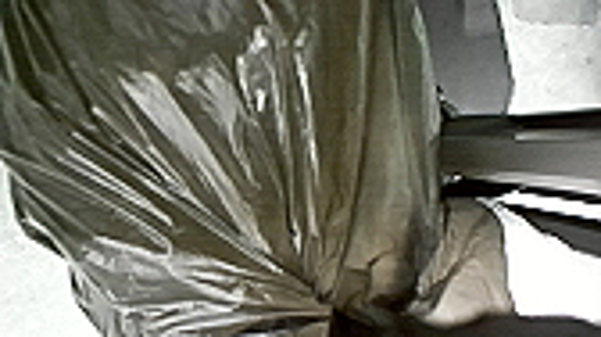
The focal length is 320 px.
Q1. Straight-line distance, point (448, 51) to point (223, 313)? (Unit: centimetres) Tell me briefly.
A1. The straight-line distance between point (448, 51) and point (223, 313) is 52.4 cm.

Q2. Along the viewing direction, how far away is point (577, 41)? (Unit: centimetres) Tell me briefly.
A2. The depth of point (577, 41) is 109.2 cm.

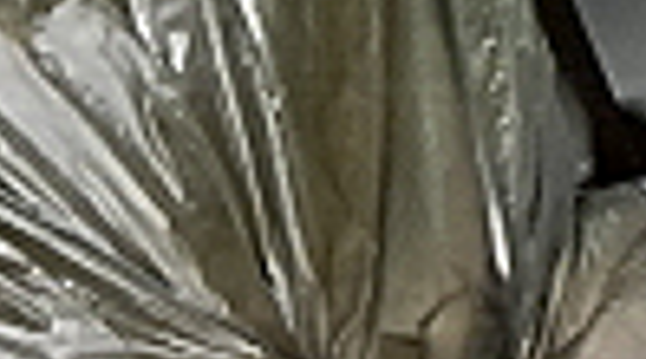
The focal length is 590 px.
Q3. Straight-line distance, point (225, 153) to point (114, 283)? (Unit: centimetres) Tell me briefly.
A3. The straight-line distance between point (225, 153) and point (114, 283) is 4.5 cm.

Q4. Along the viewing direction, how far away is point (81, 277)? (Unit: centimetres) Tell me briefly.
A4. The depth of point (81, 277) is 15.3 cm.

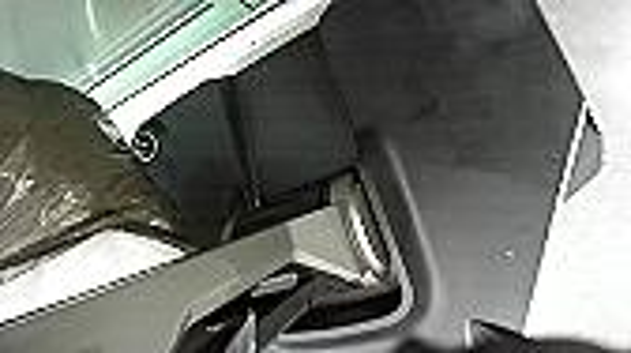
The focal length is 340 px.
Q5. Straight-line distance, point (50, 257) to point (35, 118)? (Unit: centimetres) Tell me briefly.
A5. The straight-line distance between point (50, 257) and point (35, 118) is 13.5 cm.

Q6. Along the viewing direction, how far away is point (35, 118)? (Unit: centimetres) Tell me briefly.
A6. The depth of point (35, 118) is 32.2 cm.

